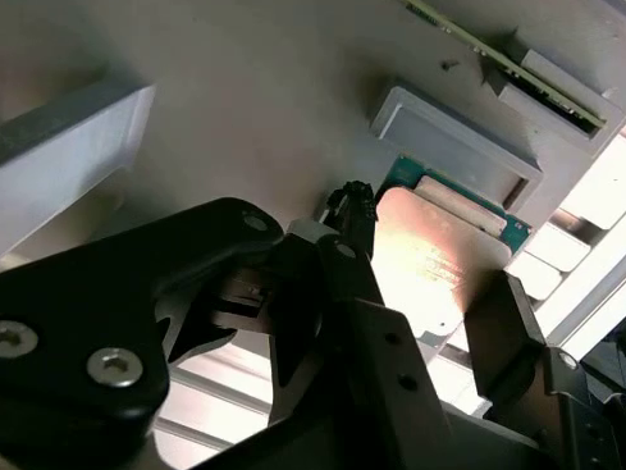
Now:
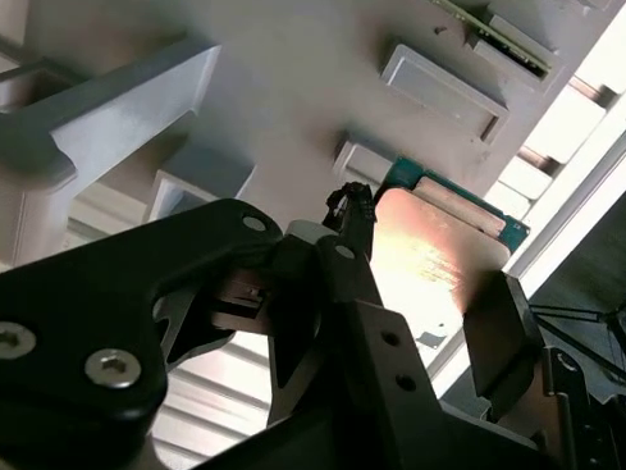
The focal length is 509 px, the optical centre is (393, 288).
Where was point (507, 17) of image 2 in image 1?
[543, 50]
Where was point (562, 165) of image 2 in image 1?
[605, 231]
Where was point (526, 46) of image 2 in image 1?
[570, 92]
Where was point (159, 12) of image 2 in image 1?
[69, 41]
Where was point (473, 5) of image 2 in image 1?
[495, 34]
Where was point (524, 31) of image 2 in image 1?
[564, 67]
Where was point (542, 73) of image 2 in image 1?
[591, 128]
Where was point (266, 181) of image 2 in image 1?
hidden
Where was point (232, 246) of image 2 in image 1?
on the gripper
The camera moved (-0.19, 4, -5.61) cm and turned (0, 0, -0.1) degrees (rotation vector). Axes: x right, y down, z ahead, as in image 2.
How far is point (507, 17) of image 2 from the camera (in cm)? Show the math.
Same point in image 1: (543, 50)
Lens distortion: small
Corrected for the turn = (543, 50) rotated by (0, 0, 0.1) degrees = (543, 50)
Disparity in x = 543 - 507 = 36 px
Pixels from centre = 543 - 393 = 150 px
Depth = (focal length * move right - pixels from centre * move ahead) / disparity = (509 * (-0.19) - 150 * (-5.61)) / 36 = (-96.71 - (-841.5)) / 36 = 744.79 / 36 = 20.7 cm
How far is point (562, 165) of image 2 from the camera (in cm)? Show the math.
Same point in image 1: (605, 231)
Lens distortion: small
Corrected for the turn = (605, 231) rotated by (0, 0, 0.1) degrees = (605, 231)
Disparity in y = 231 - 165 = 66 px
Pixels from centre = 231 - 288 = -57 px
Depth = (focal length * move down - pixels from centre * move ahead) / disparity = (509 * 4 - (-57) * (-5.61)) / 66 = (2036 - 319.77) / 66 = 1716.23 / 66 = 26.0 cm
